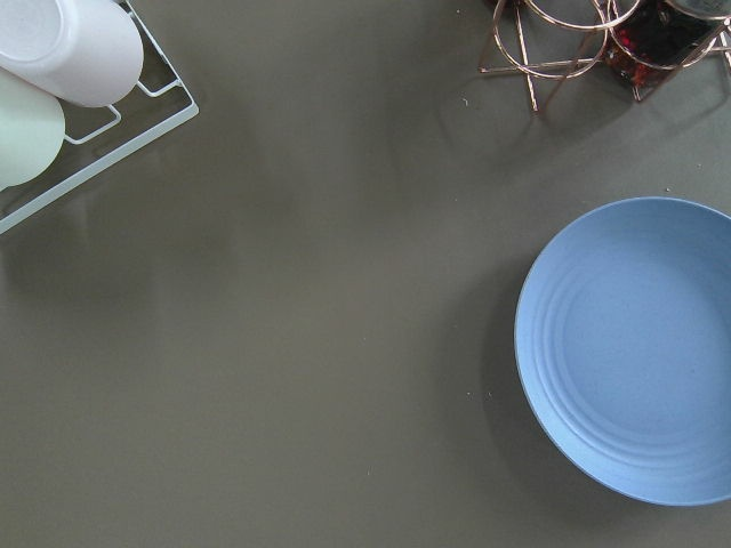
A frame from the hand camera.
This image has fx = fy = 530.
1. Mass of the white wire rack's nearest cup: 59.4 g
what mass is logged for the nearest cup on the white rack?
59.4 g
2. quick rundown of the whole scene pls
A plain grey surface is seen from above, mostly empty in the middle. A round dish sits at the right edge, with a copper-coloured wire holder containing a glass of dark red contents at the top right. At the top left, pale cups rest on a white wire rack.
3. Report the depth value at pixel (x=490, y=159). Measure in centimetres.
44.2 centimeters.
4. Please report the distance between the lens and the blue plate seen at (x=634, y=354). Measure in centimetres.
41.3 centimeters.
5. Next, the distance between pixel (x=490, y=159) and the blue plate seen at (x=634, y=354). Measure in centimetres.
19.2 centimeters.
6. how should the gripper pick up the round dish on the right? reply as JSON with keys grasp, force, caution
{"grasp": "pinch the rim with one finger inside and one outside", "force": "light to moderate", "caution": "keep it level while lifting and don't drag it across the surface"}
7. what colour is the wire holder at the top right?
It's a shiny copper or rose gold colour.
